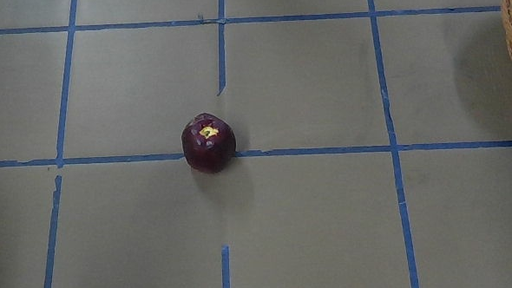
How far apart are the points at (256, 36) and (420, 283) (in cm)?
44.5
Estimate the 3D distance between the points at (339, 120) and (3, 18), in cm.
57.2
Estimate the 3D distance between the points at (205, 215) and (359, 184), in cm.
22.3
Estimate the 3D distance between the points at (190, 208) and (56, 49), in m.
0.35
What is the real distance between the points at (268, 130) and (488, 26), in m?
0.39
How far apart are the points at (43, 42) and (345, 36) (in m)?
0.49
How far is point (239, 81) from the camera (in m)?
0.94
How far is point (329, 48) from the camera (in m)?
0.95
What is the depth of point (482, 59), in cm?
92.7
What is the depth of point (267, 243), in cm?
82.7
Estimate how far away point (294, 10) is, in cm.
98.6
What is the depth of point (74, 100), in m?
0.94
